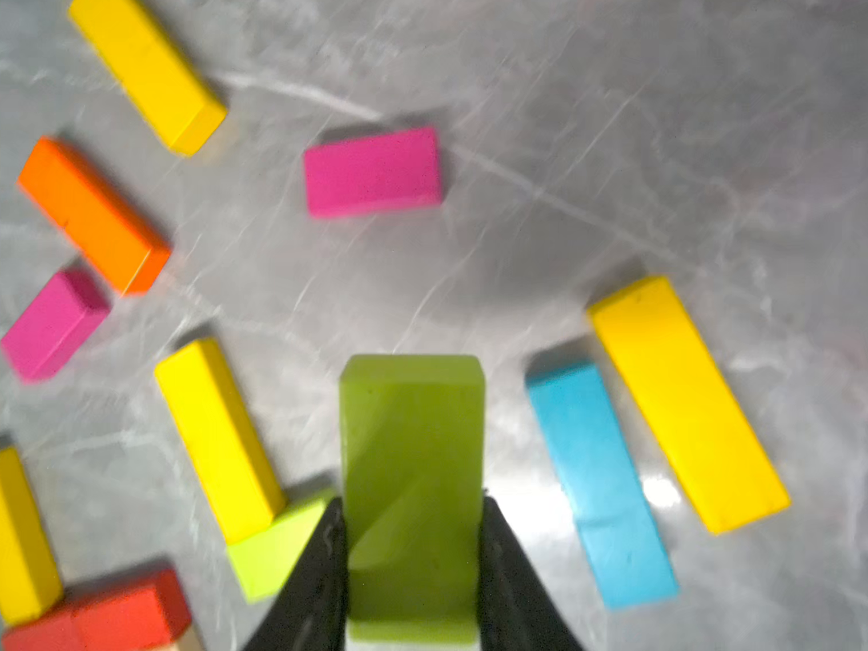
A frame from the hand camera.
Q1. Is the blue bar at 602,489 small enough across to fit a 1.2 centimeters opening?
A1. No

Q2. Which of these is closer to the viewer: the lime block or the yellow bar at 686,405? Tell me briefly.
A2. Closer: the lime block

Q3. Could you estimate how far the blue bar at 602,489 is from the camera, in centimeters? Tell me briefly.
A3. It's 15.2 centimeters away.

